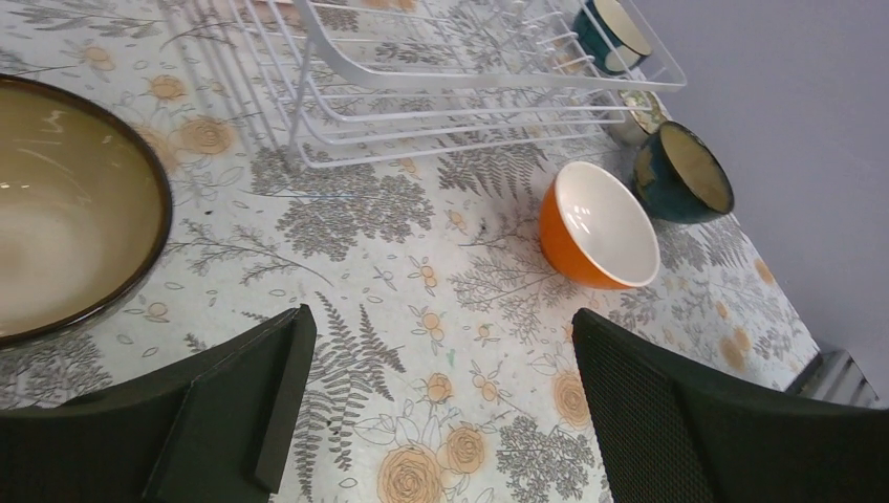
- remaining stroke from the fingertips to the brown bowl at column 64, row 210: 7 cm.
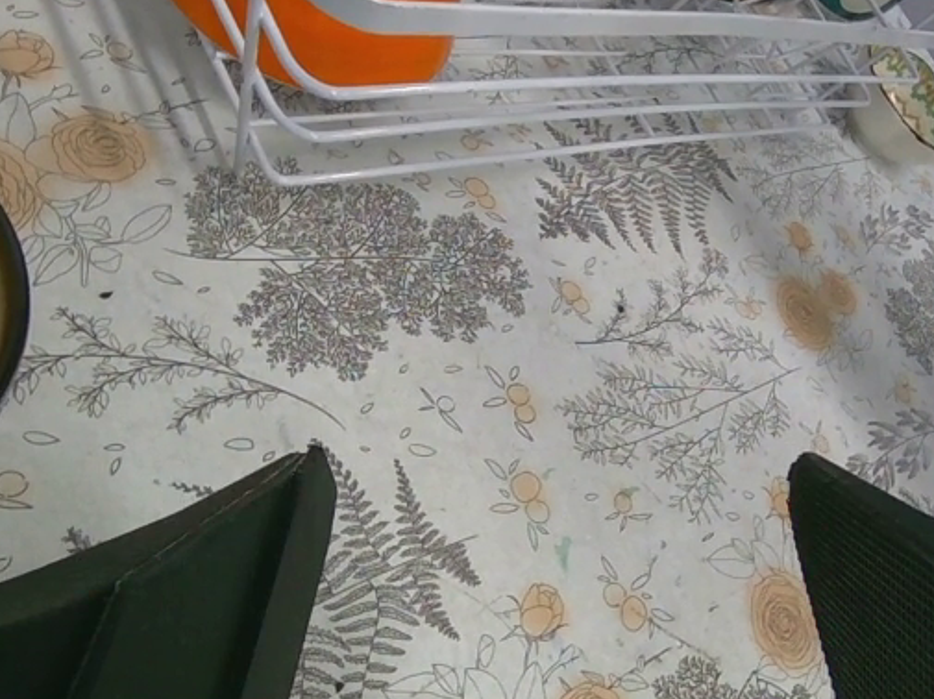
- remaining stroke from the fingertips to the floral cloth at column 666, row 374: 14 cm.
